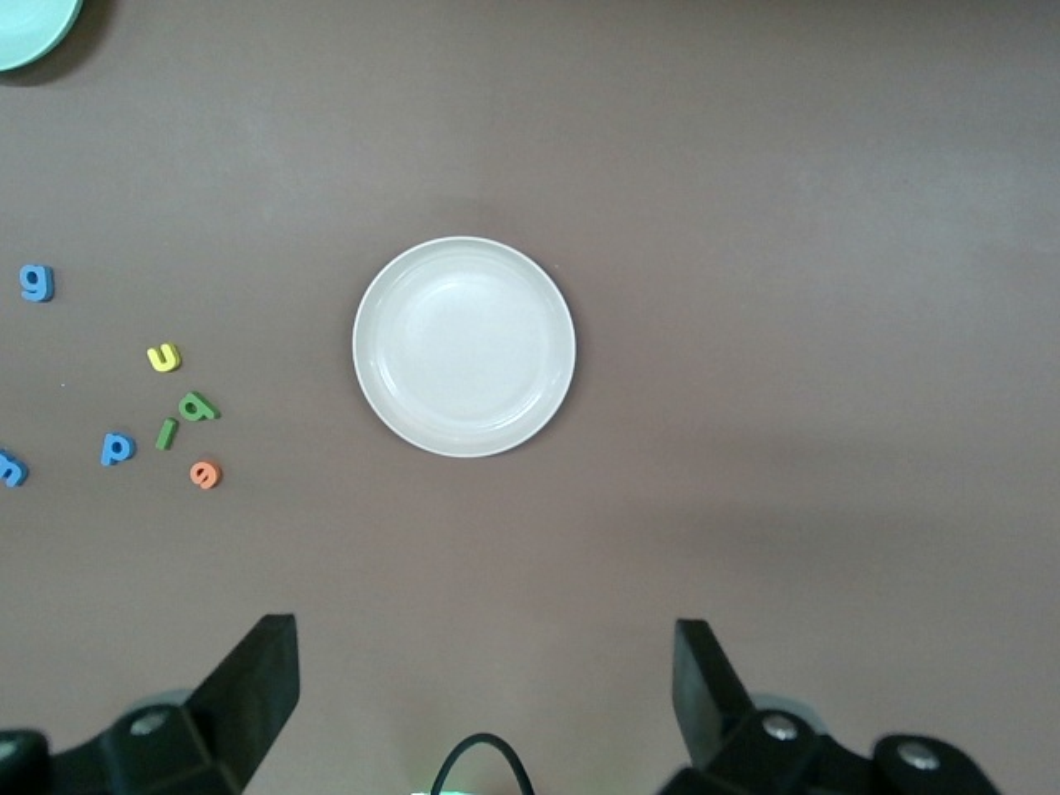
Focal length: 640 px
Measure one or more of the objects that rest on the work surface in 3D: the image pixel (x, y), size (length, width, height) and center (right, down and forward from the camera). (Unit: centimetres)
white plate: [464, 346]; [19.5, 19.3, 1.8]; [-5.9, -4.4, 58.8] cm

